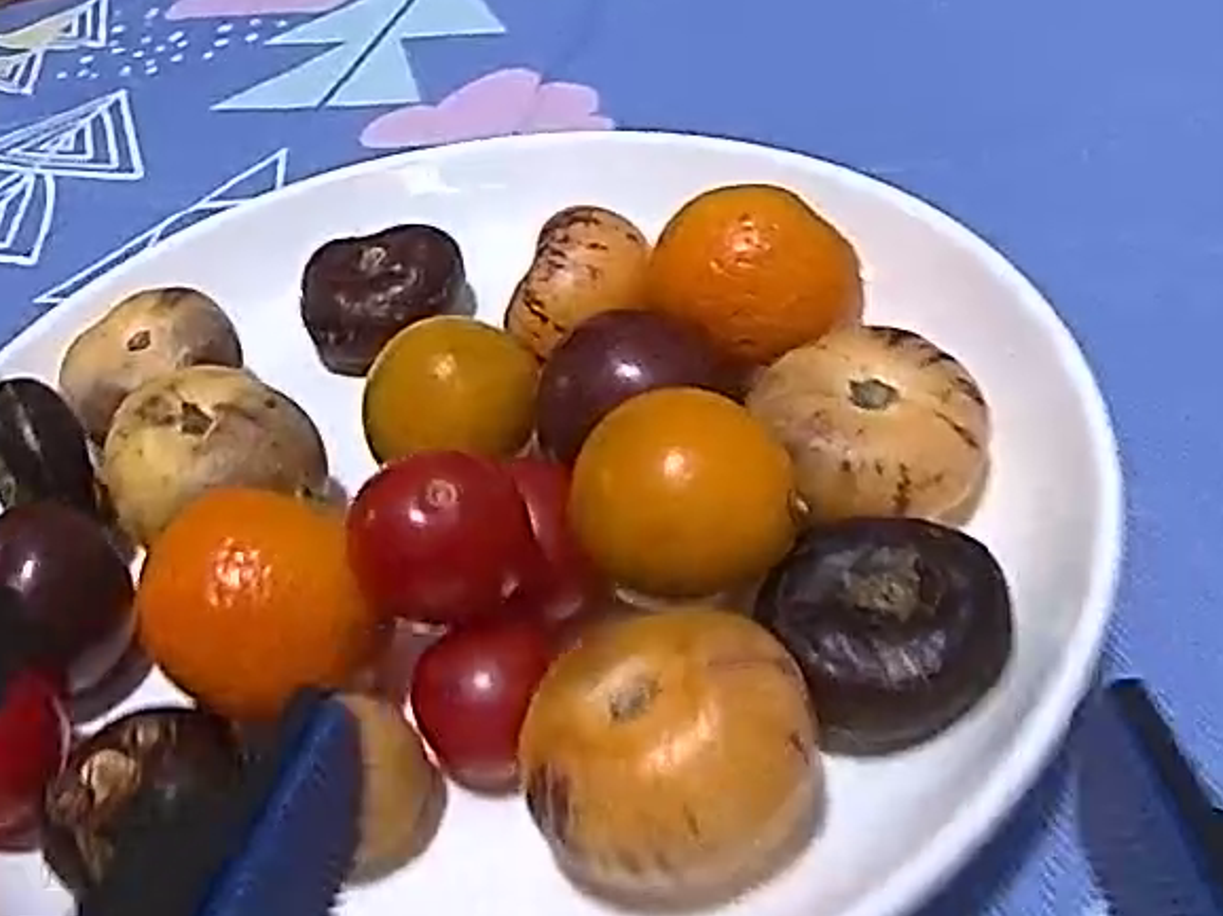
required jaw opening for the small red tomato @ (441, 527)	3.0 centimeters
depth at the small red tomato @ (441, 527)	20.7 centimeters
